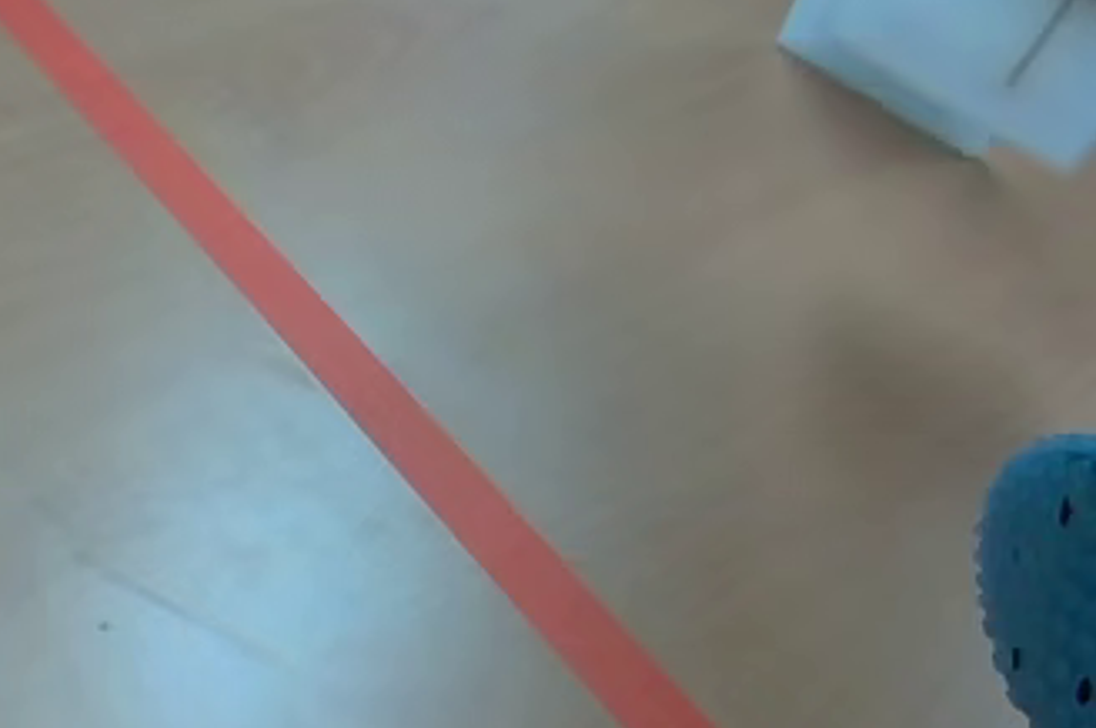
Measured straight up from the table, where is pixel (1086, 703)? 7.9 inches
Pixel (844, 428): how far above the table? 0.0 inches
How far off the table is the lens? 11.2 inches
